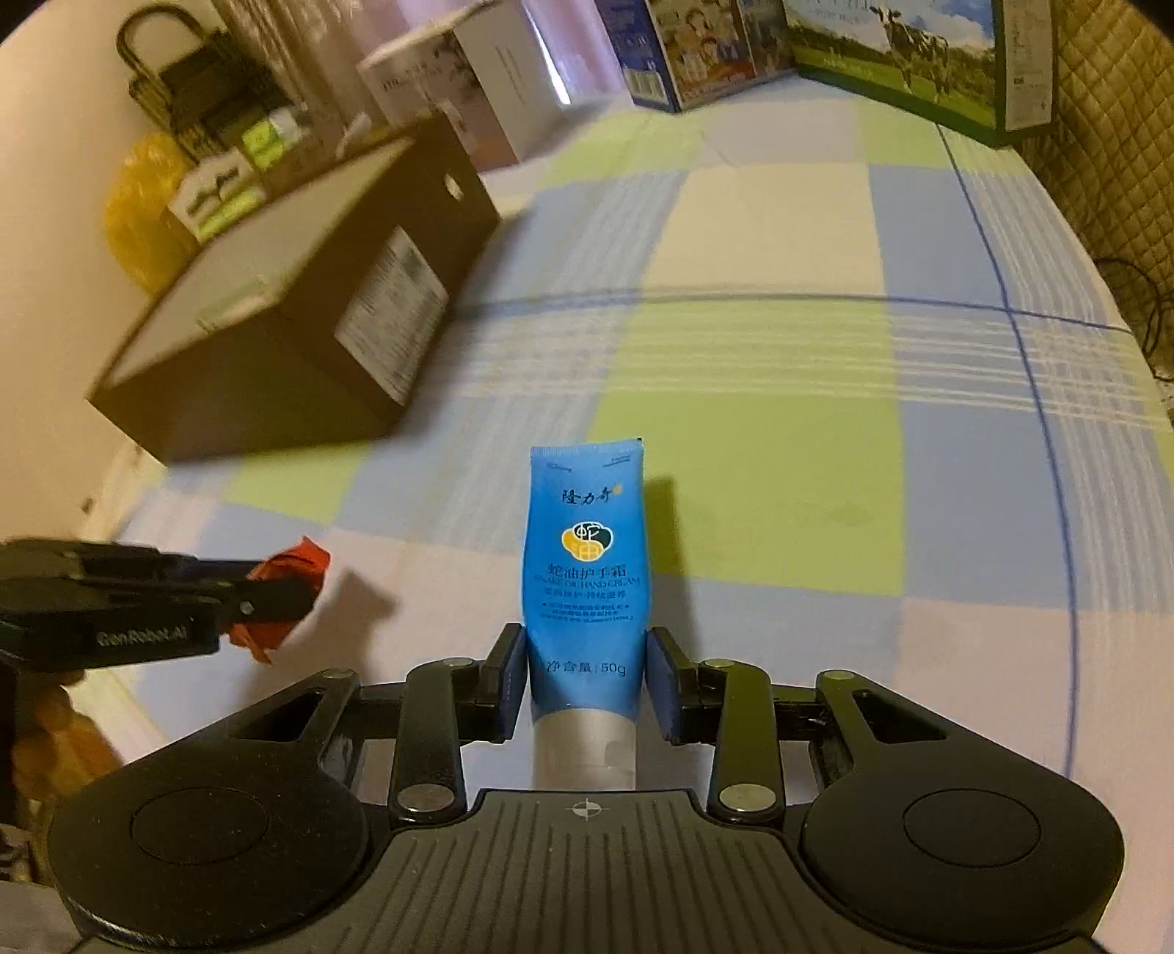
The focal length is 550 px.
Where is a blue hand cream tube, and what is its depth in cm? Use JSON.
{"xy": [582, 557], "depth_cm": 15.0}
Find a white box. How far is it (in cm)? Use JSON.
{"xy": [469, 80], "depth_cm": 39.5}
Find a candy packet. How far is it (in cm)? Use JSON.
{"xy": [306, 561], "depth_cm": 20.8}
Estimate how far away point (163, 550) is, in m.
0.352
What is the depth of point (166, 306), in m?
0.411
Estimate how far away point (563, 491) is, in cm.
16.5
